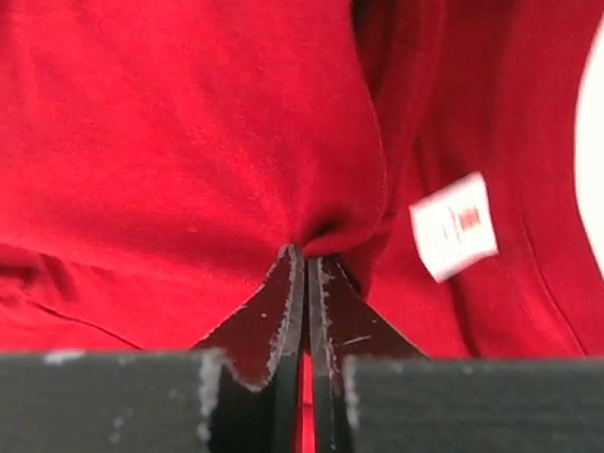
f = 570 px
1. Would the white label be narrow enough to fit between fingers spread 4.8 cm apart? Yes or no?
yes
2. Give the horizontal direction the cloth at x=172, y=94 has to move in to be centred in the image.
right
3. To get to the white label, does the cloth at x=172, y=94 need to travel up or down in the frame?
down
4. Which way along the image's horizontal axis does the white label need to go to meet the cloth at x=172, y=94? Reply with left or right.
left
